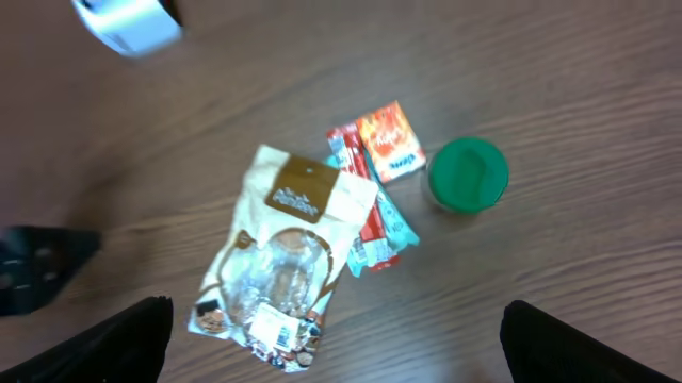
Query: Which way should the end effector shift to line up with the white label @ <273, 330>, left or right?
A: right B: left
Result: B: left
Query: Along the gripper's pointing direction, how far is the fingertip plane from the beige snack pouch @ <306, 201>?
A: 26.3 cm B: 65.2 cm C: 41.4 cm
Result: A: 26.3 cm
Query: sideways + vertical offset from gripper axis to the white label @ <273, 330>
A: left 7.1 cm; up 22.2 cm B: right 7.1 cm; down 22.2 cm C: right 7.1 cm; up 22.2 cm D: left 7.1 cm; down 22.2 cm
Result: D: left 7.1 cm; down 22.2 cm
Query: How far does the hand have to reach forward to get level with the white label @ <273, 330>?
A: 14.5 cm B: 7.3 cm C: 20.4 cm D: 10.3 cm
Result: C: 20.4 cm
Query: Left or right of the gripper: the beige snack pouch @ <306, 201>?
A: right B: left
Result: B: left
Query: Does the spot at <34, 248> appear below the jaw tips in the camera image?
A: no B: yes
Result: A: no
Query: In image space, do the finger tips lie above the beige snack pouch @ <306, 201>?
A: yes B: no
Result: B: no
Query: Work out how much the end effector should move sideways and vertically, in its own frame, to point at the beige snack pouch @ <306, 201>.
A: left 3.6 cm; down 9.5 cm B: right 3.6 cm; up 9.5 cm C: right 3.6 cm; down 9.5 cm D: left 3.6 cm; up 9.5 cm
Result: A: left 3.6 cm; down 9.5 cm
